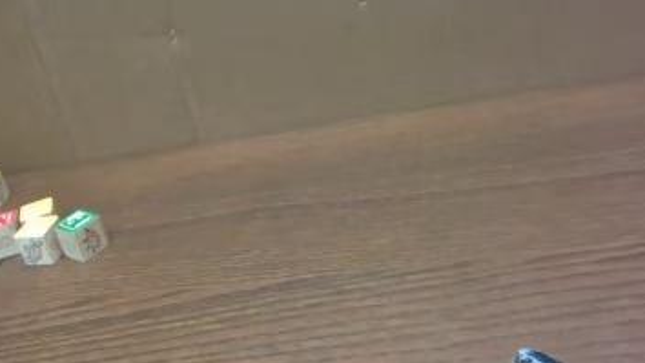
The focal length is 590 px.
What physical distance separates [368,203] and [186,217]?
0.510ft

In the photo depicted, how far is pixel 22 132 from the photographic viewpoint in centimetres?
63.2

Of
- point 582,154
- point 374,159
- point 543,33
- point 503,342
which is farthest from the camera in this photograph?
point 543,33

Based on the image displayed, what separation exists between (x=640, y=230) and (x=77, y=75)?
0.514 metres

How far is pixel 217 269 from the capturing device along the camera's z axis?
0.433 metres

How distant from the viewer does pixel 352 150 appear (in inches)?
22.16

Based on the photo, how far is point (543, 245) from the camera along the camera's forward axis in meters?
0.404

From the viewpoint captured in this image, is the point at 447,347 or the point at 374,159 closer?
the point at 447,347

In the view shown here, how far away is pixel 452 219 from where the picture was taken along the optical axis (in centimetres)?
44.5

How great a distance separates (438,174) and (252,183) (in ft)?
0.526

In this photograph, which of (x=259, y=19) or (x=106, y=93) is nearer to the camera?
(x=259, y=19)

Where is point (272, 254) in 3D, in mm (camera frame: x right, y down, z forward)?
(-38, 53, 437)

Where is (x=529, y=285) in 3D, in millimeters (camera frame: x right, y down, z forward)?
(118, 60, 374)

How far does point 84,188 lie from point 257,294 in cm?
28.4

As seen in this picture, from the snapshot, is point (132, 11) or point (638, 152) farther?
point (132, 11)

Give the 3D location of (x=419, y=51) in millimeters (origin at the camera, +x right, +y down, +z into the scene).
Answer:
(90, -124, 588)

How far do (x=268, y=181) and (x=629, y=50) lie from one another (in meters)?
0.349

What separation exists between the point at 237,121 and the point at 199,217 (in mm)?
155

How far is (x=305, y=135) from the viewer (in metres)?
0.609

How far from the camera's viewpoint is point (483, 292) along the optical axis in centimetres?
37.4

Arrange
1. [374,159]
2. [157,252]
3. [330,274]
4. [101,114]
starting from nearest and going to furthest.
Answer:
[330,274], [157,252], [374,159], [101,114]

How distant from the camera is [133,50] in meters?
0.584

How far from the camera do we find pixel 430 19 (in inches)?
22.52
